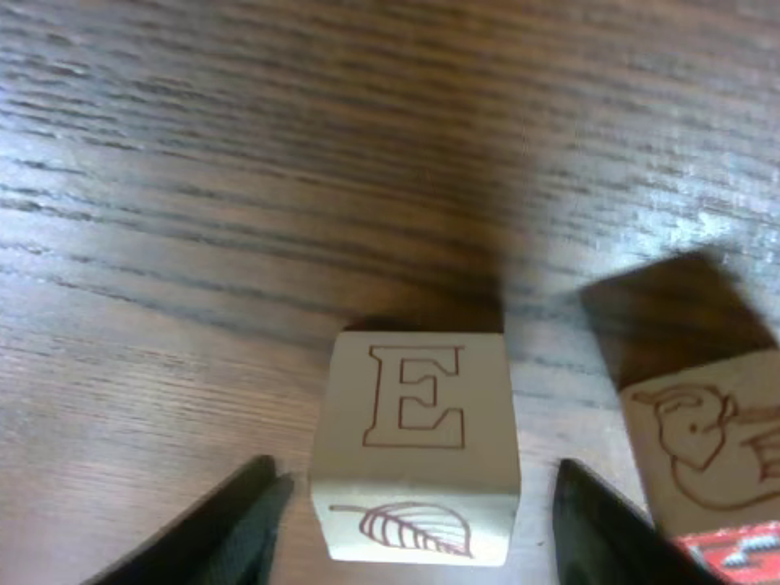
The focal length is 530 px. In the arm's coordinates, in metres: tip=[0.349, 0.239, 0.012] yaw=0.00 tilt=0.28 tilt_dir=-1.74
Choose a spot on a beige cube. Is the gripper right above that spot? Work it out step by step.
Beige cube: pixel (415, 481)
Where the gripper would land: (411, 484)
Offset right in the picture ≈ 0.001 m
Offset up in the picture ≈ 0.022 m
Picture right, in the arm's axes = (cos(yaw), sin(yaw)) = (cos(0.00), sin(0.00)) = (1.000, 0.000)
Picture up, in the arm's axes = (-sin(yaw), cos(yaw)) = (0.000, 1.000)
Move = offset right × picture right + offset up × picture up = 0.001 × (1.000, 0.000) + 0.022 × (0.000, 1.000) = (0.001, 0.022) m
Target = tip + move = (0.349, 0.239) + (0.001, 0.022) = (0.350, 0.261) m
Length of the move = √(0.001² + 0.022²) = 0.022 m
Lined up (within 0.02 m)? 0.022 ≥ 0.02, so no
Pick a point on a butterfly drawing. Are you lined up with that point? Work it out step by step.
Butterfly drawing: pixel (408, 525)
Where the gripper would land: (411, 484)
Offset right in the picture ≈ 0.000 m
Offset up in the picture ≈ 0.012 m (measured in the arm's xy plane; from this camera angle, the point appears below the landing spot)
Picture right, in the arm's axes = (cos(yaw), sin(yaw)) = (cos(0.00), sin(0.00)) = (1.000, 0.000)
Picture up, in the arm's axes = (-sin(yaw), cos(yaw)) = (0.000, 1.000)
Move = offset right × picture right + offset up × picture up = 0.000 × (1.000, 0.000) + 0.012 × (0.000, 1.000) = (0.000, 0.012) m
Target = tip + move = (0.349, 0.239) + (0.000, 0.012) = (0.349, 0.251) m
Length of the move = √(0.000² + 0.012²) = 0.012 m
Lined up (within 0.02 m)? 0.012 < 0.02, so yes
